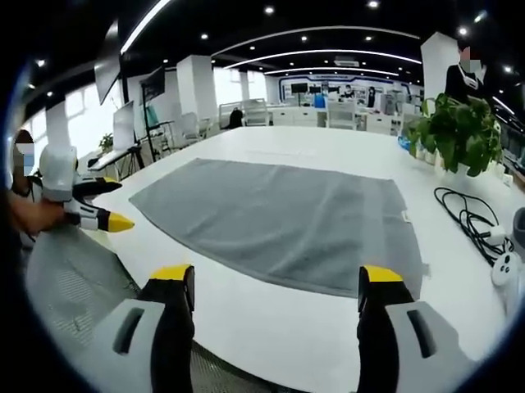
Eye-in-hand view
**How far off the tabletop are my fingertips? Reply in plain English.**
The drop is 8.4 cm.

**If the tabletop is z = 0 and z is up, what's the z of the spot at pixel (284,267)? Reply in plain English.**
Its height is 0.0 cm.

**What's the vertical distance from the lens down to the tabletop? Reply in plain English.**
The camera is at 19.7 cm.

